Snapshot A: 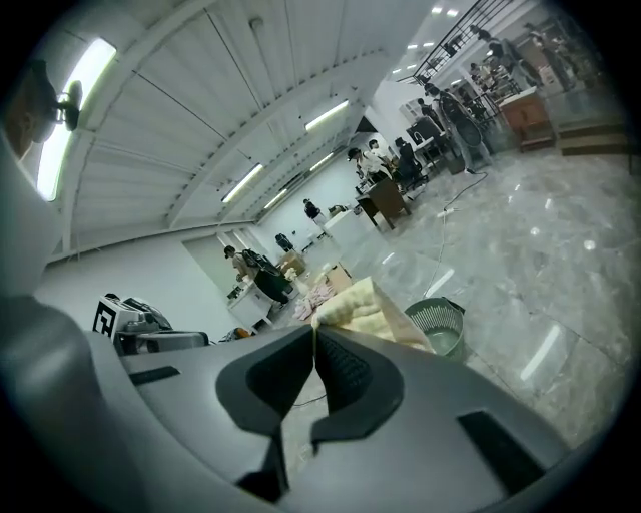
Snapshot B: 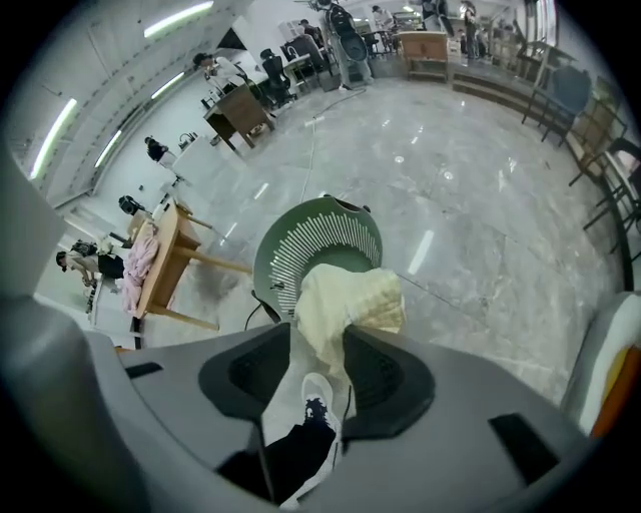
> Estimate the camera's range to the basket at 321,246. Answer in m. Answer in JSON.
{"value_m": 0.63}
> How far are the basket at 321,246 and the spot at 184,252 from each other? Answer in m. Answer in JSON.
{"value_m": 0.57}
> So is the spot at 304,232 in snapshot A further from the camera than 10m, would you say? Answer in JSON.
{"value": false}
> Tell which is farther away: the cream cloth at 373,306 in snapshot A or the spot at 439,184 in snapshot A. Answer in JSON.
{"value": "spot at 439,184 in snapshot A"}
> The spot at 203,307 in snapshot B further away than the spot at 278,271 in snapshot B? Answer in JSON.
{"value": true}
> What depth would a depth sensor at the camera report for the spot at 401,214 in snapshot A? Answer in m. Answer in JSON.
{"value_m": 2.63}
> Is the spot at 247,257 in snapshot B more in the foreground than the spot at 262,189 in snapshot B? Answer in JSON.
{"value": true}
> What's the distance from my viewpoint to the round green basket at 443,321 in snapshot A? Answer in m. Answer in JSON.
{"value_m": 0.68}
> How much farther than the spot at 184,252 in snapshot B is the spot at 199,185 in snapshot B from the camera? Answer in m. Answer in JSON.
{"value_m": 1.62}
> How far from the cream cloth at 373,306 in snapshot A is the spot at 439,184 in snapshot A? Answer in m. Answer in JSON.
{"value_m": 3.47}
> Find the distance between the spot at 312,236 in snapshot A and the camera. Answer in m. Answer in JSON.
{"value_m": 5.15}
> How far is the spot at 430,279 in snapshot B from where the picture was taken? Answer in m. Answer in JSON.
{"value_m": 0.49}
